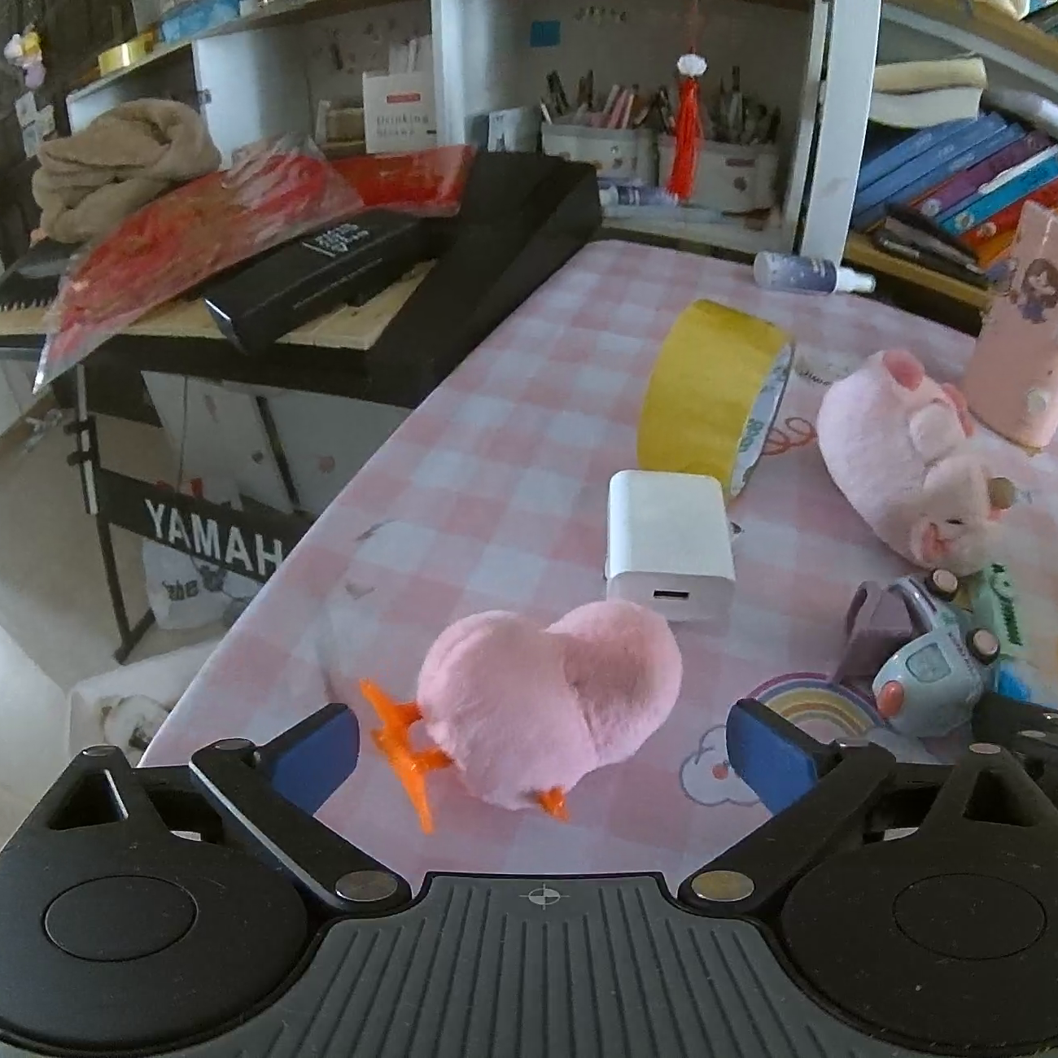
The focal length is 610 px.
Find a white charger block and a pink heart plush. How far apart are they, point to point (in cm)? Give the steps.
White charger block: pixel (668, 526), depth ~ 21.3 cm
Pink heart plush: pixel (528, 706), depth ~ 15.5 cm
Gap across the image ~ 6.9 cm
Depth gap = 21.3 - 15.5 = 5.8 cm
Straight-line distance = sqrt(gap across the image**2 + depth gap**2) = sqrt(6.9**2 + 5.8**2) = 9.0 cm
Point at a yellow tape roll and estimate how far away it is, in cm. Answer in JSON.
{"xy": [723, 365], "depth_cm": 21.7}
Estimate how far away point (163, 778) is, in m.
0.081
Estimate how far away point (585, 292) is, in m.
0.441
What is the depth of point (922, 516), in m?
0.226
